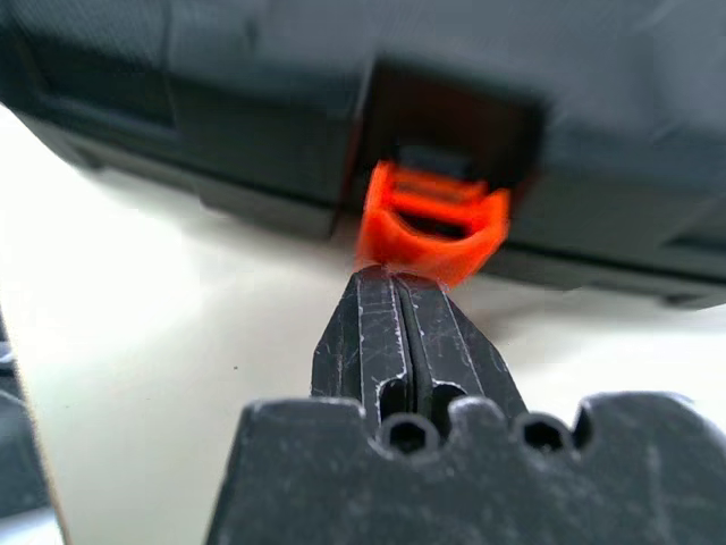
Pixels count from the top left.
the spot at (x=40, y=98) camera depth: 3.7 inches.
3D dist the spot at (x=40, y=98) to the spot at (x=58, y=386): 2.5 inches.
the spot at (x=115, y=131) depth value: 3.8 inches.
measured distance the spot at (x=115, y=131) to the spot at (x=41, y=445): 2.8 inches.
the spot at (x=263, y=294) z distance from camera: 4.5 inches.
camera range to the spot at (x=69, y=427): 3.9 inches.
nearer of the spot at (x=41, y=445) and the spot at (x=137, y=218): The spot at (x=41, y=445).
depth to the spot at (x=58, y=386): 4.0 inches.
